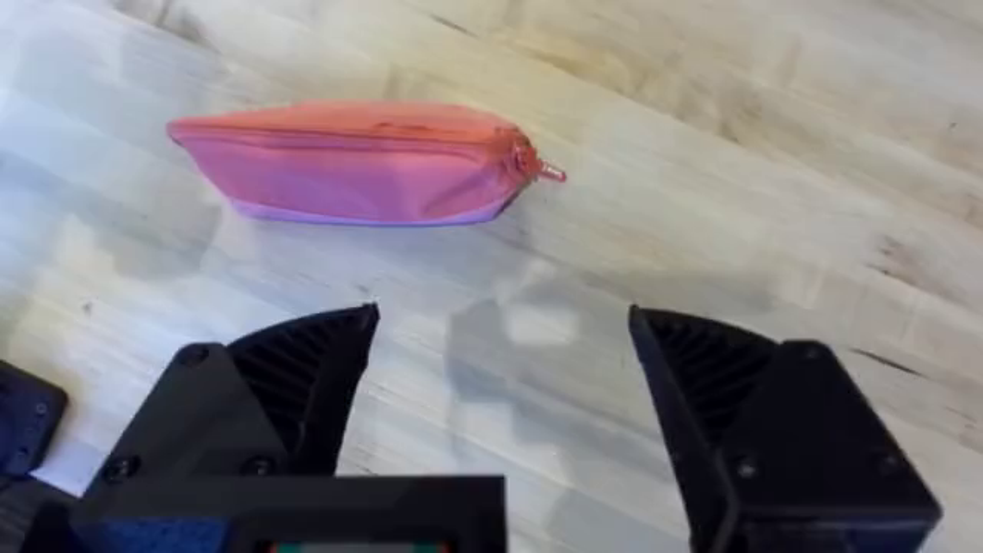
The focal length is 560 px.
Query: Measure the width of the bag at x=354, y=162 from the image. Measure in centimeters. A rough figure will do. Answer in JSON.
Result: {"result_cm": 8}
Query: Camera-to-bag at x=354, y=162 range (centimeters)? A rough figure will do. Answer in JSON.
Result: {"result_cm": 34}
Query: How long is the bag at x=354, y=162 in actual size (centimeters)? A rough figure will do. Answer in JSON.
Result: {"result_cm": 24}
